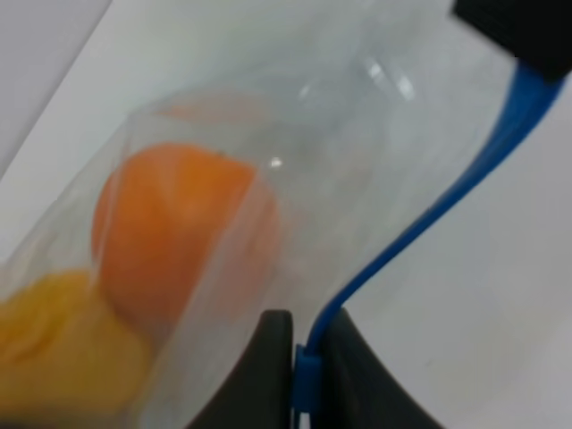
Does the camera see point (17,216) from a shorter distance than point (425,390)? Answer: No.
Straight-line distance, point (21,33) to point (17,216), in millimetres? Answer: Approx. 129mm.
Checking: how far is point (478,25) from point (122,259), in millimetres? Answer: Approx. 187mm.
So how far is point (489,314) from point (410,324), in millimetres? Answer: Approx. 26mm.
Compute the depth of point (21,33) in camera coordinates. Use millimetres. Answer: Approx. 363mm.
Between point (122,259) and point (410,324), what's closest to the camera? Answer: Point (410,324).
